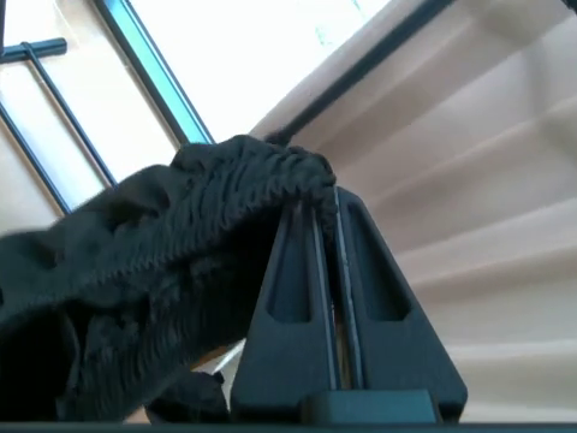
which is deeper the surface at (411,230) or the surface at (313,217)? the surface at (411,230)
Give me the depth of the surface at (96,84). 130.5 cm
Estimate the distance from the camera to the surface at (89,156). 121.9 cm
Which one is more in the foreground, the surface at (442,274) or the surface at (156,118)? the surface at (442,274)
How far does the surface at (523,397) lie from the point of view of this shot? 69.0 cm
